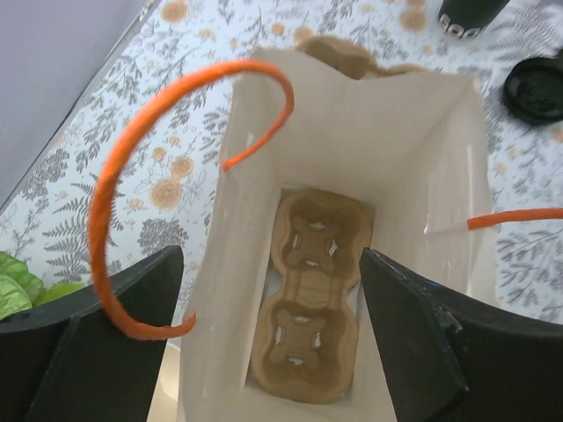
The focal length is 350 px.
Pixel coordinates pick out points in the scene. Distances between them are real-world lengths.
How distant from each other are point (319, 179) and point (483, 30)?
338mm

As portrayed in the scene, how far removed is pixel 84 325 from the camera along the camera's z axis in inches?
2.94

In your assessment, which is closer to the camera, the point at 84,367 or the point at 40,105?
the point at 84,367

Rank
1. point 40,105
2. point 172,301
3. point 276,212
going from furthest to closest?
1. point 40,105
2. point 276,212
3. point 172,301

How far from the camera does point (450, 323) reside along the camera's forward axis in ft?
0.249

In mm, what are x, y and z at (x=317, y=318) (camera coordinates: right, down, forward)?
(48, 117, 387)

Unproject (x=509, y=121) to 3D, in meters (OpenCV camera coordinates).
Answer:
(0.309, -0.121, 0.447)

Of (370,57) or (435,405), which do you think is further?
(370,57)

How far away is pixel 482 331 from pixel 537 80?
0.522 meters

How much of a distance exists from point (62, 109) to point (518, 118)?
618mm

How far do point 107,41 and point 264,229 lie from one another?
394mm

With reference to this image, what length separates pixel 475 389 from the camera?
0.220 feet

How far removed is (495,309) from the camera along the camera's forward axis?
83mm

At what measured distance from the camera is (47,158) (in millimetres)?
467

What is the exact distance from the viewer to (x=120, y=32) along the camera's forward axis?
1.699 ft

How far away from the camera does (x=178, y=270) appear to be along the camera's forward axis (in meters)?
0.147

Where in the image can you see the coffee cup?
[471,13]

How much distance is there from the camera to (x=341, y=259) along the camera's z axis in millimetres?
393
